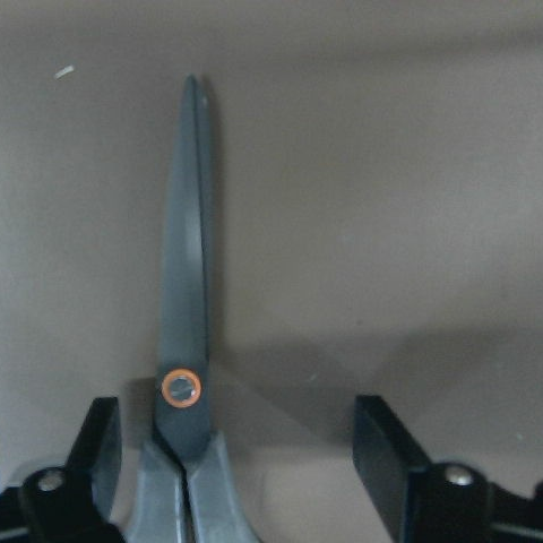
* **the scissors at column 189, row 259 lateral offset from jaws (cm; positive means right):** -1.4
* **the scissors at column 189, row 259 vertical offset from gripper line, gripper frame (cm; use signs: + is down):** -6.3
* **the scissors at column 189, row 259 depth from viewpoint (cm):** 14.4
